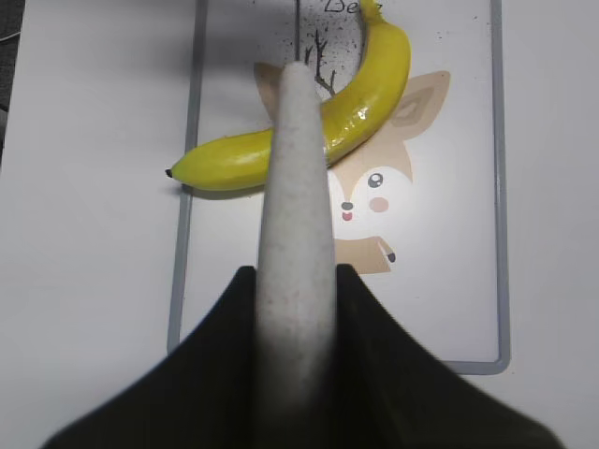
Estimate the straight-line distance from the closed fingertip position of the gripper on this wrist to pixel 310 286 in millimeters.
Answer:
30

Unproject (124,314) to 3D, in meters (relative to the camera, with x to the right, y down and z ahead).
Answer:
(-0.117, 0.071, 0.304)

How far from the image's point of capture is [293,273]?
0.093 m

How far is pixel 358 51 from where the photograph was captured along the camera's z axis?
32.8cm

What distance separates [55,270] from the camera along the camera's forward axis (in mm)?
308

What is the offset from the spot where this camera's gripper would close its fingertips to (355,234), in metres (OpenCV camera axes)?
(0.037, -0.007, 0.186)

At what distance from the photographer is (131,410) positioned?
0.207 ft

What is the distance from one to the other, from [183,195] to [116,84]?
9.5 centimetres

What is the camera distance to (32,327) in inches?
11.88

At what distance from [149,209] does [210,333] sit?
9.68 inches

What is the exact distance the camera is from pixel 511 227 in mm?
311

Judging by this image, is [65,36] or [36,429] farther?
[65,36]

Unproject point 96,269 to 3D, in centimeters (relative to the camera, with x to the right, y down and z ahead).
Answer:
(-13.6, 4.2, 30.8)

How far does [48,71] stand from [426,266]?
0.297 metres

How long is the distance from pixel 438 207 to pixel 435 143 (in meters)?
0.044

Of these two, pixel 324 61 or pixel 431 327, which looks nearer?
pixel 431 327

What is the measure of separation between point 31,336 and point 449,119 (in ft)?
1.033

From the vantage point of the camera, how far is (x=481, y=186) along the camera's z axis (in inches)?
12.34

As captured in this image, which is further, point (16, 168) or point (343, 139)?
point (16, 168)

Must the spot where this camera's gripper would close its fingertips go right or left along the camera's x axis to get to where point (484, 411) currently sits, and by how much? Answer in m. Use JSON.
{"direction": "right", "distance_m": 0.026}

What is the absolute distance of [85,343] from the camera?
301 millimetres

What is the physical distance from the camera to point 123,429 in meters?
0.058

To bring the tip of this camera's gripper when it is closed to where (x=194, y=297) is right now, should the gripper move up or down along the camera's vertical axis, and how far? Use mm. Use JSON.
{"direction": "down", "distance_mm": 34}

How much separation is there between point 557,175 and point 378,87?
13.9cm

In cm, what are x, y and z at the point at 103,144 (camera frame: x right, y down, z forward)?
(-13.8, -4.4, 32.1)
